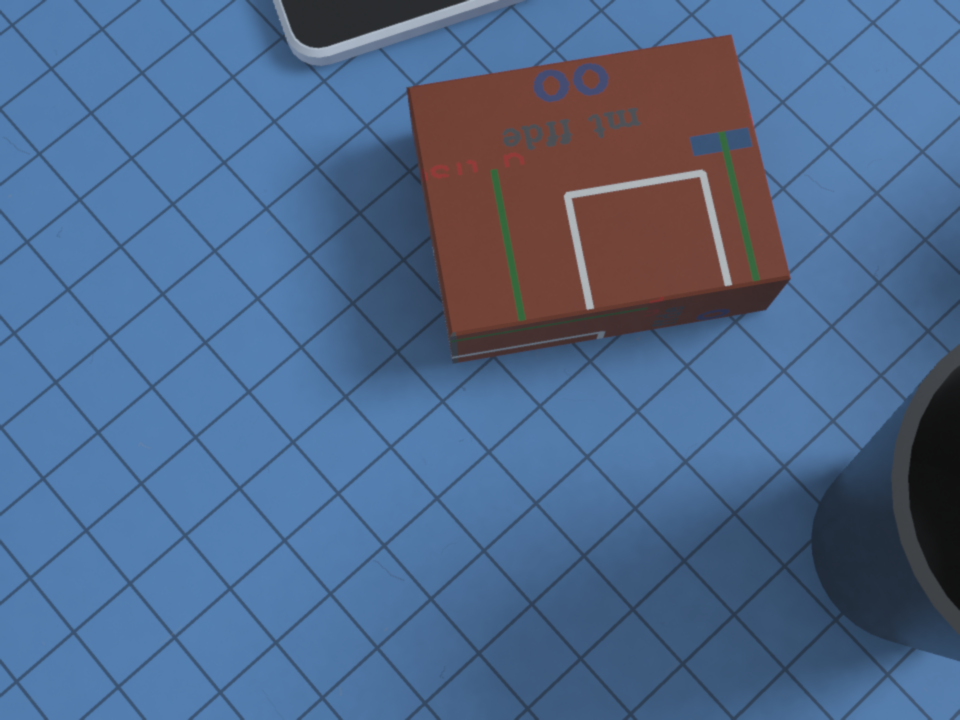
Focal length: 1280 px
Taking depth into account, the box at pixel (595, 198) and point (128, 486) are 14 cm apart.
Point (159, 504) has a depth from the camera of 33 cm.
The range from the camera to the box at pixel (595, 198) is 32 cm.
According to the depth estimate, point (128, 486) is 33 cm from the camera.
